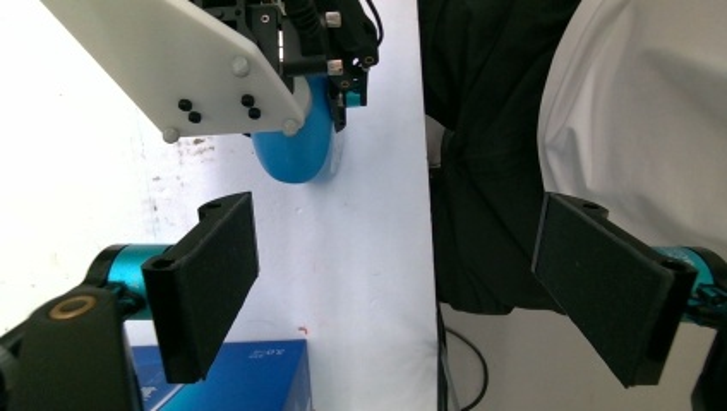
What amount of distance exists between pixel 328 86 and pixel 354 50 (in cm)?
4.1

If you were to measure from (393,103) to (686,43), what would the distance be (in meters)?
0.237

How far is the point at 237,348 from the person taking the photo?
395 millimetres

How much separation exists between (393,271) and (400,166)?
0.113m

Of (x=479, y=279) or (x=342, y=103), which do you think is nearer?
(x=342, y=103)

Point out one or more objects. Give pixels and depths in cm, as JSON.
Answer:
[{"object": "bottle", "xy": [295, 149], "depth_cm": 22.9}]

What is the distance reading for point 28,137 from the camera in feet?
1.288

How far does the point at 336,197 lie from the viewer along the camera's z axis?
1.304 ft

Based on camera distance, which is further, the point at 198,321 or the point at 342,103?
the point at 342,103

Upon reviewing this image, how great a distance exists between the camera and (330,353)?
411 mm

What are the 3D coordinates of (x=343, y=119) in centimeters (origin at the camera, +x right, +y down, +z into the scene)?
(-1.3, -5.7, 24.5)

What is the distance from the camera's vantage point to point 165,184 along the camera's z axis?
39.7 cm

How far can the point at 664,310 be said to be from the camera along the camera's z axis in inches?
2.58

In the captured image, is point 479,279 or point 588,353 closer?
point 479,279

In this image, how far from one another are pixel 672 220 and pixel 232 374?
39.6cm

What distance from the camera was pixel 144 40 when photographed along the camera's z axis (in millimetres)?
125

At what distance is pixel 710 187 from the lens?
260 millimetres

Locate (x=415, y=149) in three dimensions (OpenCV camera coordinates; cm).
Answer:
(5.5, -5.9, 39.4)
